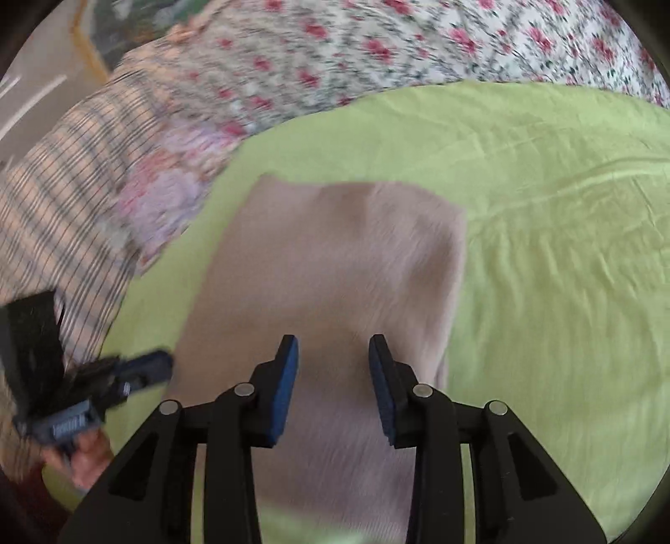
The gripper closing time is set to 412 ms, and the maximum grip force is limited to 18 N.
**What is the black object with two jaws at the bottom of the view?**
It is a gripper.

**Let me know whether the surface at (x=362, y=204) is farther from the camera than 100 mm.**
Yep

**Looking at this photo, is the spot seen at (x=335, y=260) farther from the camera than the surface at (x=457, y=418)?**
Yep

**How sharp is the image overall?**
Somewhat blurry and soft.

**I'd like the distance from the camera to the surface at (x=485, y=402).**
About 125 mm

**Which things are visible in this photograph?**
Folded fabric, green sheet, floral and plaid fabrics, grippers, part of a hand.

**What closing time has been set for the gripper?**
The gripper closing time is set to 412 ms.

